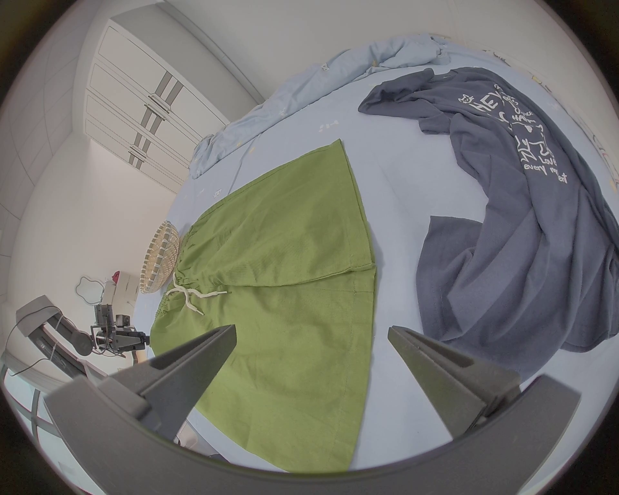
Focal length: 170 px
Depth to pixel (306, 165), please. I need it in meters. 0.283
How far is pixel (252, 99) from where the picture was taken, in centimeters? 115.6
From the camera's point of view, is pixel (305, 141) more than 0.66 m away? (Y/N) N.
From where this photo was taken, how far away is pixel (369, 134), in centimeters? 25.5
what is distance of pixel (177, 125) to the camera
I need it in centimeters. 94.7
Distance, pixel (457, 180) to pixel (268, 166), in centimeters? 38.1
